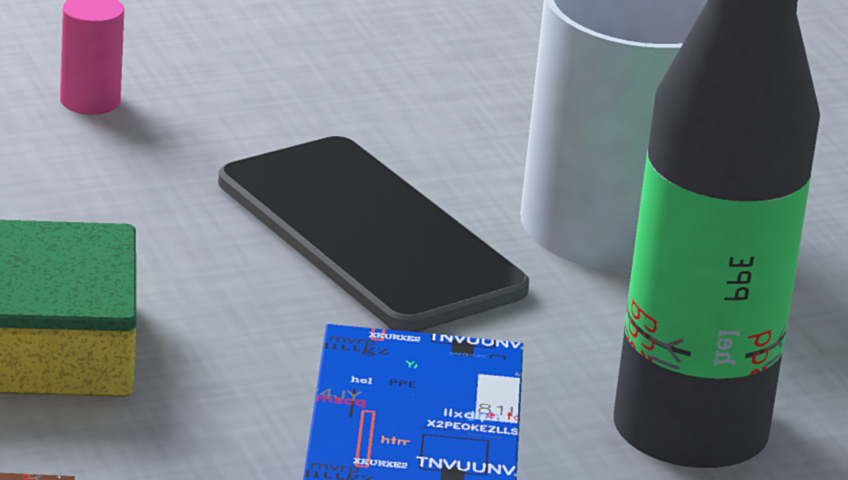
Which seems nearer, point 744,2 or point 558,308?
point 744,2

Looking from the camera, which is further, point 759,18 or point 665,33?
point 665,33

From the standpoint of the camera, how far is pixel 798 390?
51.68 inches

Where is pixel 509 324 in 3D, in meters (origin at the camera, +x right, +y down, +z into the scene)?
(0.034, 0.034, 1.338)

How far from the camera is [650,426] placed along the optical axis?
4.128ft

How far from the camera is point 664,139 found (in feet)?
3.963

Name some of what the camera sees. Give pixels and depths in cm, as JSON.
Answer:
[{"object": "phone", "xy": [373, 233], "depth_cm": 137.5}]

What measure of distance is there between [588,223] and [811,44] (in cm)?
25.0

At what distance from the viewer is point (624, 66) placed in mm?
1334

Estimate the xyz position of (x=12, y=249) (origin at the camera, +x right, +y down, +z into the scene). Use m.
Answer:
(-0.157, 0.004, 1.287)

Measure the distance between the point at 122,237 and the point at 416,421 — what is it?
0.199 metres

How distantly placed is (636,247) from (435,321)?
11.6 cm

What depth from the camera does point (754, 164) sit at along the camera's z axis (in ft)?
3.921

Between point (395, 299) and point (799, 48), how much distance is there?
218mm

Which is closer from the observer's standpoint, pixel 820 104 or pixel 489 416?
pixel 489 416

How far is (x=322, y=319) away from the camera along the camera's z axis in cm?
132.9

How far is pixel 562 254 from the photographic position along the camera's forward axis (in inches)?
54.55

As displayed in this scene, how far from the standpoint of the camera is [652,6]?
140.6cm
